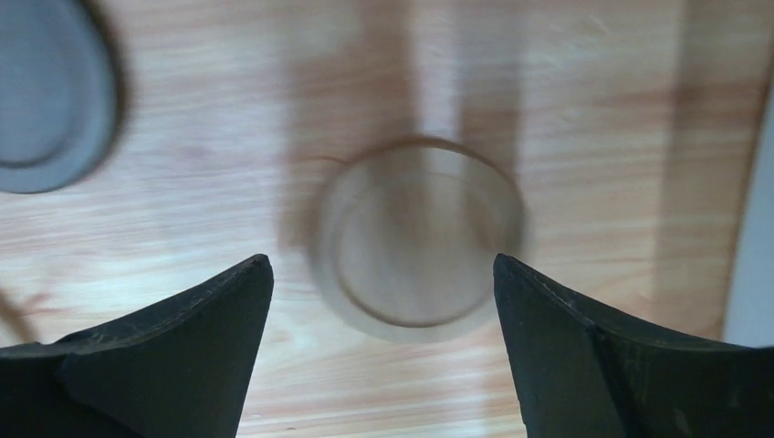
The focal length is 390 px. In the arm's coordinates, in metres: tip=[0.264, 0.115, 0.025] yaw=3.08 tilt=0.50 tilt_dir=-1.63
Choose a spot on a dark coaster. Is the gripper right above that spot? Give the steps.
Dark coaster: at (57, 75)
Where the gripper would land: (369, 248)
Offset right in the image ≈ -0.102 m
Offset up in the image ≈ 0.069 m
Image right, in the arm's axes = (cos(yaw), sin(yaw)) = (cos(3.08), sin(3.08)) = (-0.998, 0.062)
Image up, in the arm's axes = (-sin(yaw), cos(yaw)) = (-0.062, -0.998)
Move = offset right × image right + offset up × image up = -0.102 × (-0.998, 0.062) + 0.069 × (-0.062, -0.998) = (0.098, -0.075) m
Goal = tip + move = (0.264, 0.115) + (0.098, -0.075) = (0.362, 0.040) m
Length of the move = √(0.098² + (-0.075)²) = 0.123 m
Lined up (within 0.02 m)? 0.123 ≥ 0.02, so no
